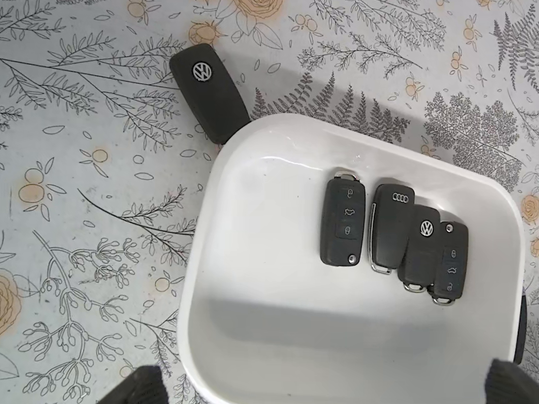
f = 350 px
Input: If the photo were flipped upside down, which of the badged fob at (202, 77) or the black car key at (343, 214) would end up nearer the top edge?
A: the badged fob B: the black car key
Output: B
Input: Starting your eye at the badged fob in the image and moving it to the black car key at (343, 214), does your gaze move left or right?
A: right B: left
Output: A
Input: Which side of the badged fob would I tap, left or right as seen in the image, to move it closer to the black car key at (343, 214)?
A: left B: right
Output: A
